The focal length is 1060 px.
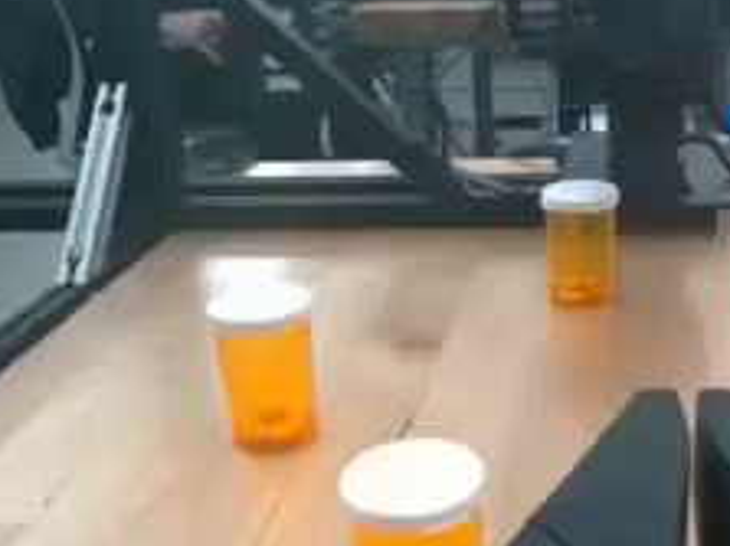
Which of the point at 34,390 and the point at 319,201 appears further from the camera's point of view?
the point at 319,201

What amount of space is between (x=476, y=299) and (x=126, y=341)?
202mm

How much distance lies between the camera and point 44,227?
2.812ft

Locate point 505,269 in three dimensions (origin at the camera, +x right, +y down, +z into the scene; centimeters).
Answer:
(9.5, -0.2, 70.1)

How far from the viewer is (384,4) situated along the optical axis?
2.10 meters

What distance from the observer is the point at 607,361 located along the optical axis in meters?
0.55

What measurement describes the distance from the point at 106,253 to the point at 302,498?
0.35 m

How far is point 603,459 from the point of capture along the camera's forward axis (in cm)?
8.4

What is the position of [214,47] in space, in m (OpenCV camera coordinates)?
(-0.104, -0.165, 0.816)

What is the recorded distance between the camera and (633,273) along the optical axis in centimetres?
67.5

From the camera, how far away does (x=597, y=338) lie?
579 millimetres

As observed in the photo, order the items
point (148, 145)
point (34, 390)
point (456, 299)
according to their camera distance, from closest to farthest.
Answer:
point (34, 390) < point (456, 299) < point (148, 145)

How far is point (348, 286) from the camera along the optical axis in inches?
27.23

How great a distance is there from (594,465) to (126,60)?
29.52 inches

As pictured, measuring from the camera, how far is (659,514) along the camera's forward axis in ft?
0.24

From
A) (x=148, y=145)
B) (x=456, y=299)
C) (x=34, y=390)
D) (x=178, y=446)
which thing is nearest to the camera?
(x=178, y=446)

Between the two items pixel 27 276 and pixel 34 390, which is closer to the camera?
pixel 34 390

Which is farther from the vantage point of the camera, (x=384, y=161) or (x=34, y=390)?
(x=384, y=161)

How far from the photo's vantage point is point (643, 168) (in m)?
0.72

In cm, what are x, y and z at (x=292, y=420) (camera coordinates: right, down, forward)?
(-2.9, 6.6, 49.6)

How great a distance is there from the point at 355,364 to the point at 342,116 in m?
0.25

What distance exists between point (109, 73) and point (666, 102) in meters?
0.39

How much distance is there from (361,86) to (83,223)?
0.21 metres
